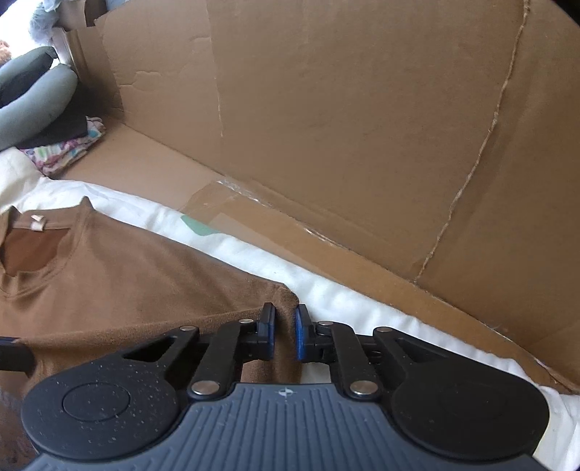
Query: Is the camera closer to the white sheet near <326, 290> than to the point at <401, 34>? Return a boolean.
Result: False
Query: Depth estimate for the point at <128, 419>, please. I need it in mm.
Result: 41 mm
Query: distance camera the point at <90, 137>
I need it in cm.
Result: 35.9 cm
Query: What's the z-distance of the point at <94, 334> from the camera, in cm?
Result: 12.2 cm
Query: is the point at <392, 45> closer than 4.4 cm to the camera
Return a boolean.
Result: False
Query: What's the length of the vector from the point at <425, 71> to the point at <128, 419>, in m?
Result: 0.164 m
